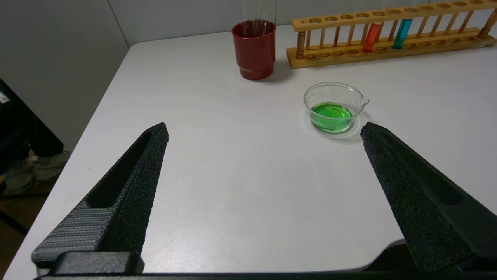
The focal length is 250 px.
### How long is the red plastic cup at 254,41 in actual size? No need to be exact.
11 centimeters

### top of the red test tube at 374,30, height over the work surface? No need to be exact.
6 centimeters

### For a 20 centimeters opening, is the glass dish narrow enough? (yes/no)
yes

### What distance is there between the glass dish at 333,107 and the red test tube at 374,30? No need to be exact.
20 centimeters

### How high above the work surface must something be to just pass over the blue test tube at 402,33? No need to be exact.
6 centimeters

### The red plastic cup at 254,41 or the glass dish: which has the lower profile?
the glass dish

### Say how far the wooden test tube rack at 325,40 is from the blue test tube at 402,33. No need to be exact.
15 centimeters

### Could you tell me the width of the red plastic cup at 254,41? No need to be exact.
7 centimeters

